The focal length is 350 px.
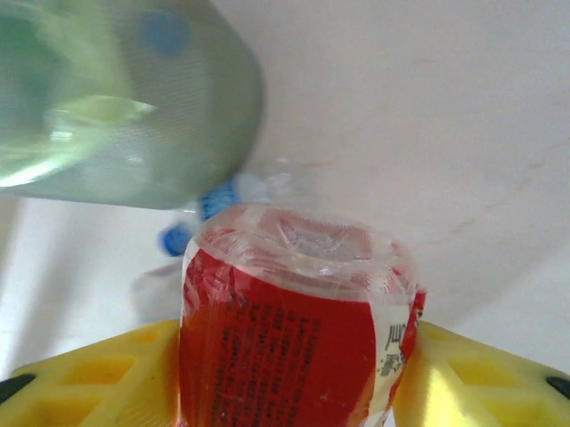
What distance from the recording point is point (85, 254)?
44.6 centimetres

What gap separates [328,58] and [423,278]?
0.215 metres

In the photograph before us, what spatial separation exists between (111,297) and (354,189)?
1.028 feet

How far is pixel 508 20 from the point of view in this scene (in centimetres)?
26.3

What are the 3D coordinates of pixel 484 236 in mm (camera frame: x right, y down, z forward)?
(146, 16, 251)

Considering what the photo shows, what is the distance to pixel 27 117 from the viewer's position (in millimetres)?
159

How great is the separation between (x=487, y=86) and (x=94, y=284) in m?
0.461

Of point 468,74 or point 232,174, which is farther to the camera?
point 232,174

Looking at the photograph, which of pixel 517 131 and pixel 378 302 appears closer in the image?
pixel 378 302

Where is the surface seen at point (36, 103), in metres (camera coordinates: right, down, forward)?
(-0.114, -0.051, 0.159)

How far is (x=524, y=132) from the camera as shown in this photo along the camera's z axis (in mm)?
248

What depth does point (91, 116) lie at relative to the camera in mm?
180

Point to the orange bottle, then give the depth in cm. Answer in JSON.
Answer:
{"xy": [294, 330], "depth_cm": 6.6}

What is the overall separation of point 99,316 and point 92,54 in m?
0.347

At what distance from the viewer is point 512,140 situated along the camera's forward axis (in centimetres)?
25.1

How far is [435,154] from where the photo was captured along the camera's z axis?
0.896 ft

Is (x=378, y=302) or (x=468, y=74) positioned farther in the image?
(x=468, y=74)

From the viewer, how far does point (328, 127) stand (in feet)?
1.042
